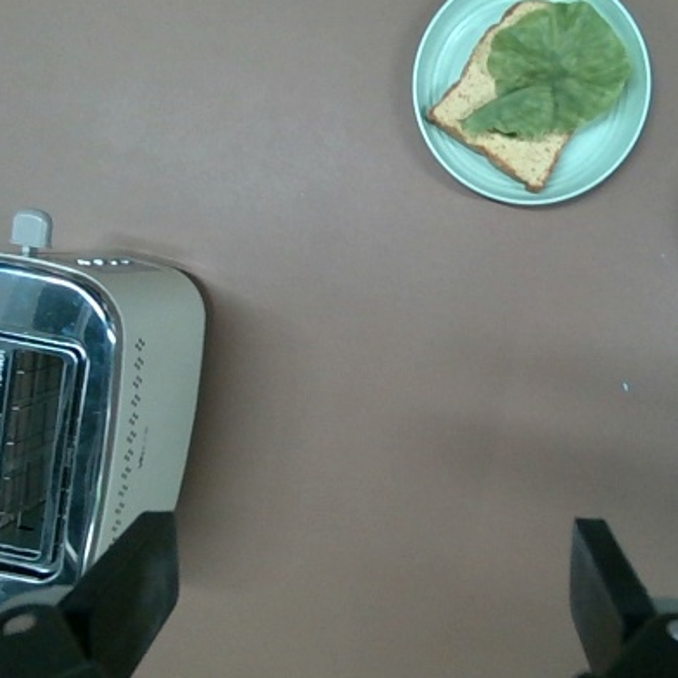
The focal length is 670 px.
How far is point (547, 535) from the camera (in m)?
0.61
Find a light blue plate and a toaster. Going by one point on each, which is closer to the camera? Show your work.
Light blue plate: pixel (602, 146), depth ≈ 57.6 cm
Toaster: pixel (87, 341), depth ≈ 43.4 cm
Comparison: 43.4 < 57.6
Answer: toaster
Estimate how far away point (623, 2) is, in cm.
57.9
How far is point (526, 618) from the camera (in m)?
0.61
